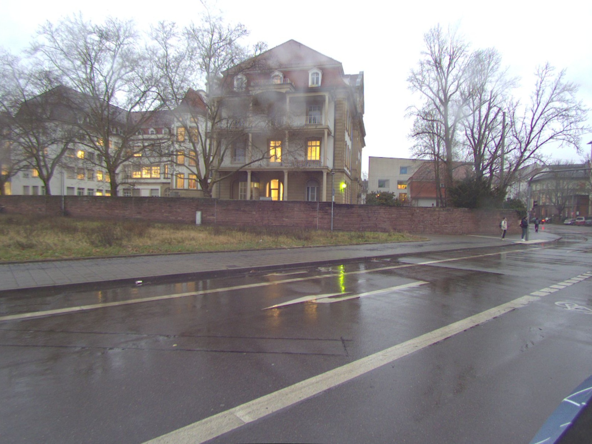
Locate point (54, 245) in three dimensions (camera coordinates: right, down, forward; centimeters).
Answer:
(-734, 67, 1086)

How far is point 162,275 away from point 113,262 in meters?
2.06

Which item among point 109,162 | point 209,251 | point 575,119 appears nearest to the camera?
point 209,251

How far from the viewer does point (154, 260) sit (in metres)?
10.2

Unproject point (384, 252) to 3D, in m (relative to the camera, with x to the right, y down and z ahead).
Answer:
(3.57, 1.19, 14.93)

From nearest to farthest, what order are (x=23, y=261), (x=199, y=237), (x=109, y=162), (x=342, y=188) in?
(x=23, y=261) < (x=199, y=237) < (x=109, y=162) < (x=342, y=188)

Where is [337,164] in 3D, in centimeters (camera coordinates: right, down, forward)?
(488, -641, 4286)

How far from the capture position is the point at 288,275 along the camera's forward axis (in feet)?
31.1

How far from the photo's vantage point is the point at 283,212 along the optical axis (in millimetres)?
31197

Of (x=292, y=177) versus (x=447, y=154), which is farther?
(x=292, y=177)

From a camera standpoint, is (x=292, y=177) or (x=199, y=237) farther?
(x=292, y=177)

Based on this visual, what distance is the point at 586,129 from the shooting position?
31.0 meters

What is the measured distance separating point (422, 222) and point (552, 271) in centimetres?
2035

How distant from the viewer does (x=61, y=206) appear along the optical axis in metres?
38.4

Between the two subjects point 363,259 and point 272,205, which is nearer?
point 363,259

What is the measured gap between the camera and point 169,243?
43.7 feet

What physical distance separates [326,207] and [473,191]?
43.9 feet

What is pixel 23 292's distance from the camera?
672cm

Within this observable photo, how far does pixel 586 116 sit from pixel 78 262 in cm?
3692

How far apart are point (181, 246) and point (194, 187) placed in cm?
5930

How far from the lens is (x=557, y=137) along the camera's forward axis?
108ft

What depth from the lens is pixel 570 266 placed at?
1279cm

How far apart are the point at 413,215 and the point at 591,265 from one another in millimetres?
18392
